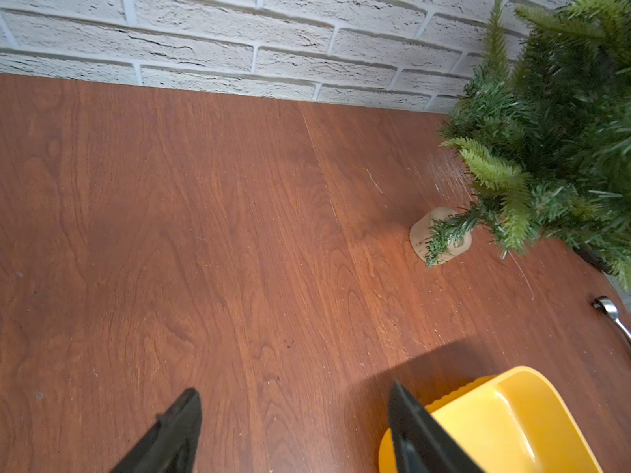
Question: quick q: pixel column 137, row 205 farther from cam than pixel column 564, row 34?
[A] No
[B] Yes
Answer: B

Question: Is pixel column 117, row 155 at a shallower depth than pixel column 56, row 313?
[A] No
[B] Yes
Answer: A

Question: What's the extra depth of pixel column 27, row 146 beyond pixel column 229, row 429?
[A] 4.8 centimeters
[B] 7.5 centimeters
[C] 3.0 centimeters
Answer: A

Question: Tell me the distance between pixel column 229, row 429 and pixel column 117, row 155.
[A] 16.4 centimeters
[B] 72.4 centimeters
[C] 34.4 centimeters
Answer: C

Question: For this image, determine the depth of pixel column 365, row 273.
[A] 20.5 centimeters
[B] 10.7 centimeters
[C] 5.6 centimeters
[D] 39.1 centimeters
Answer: D

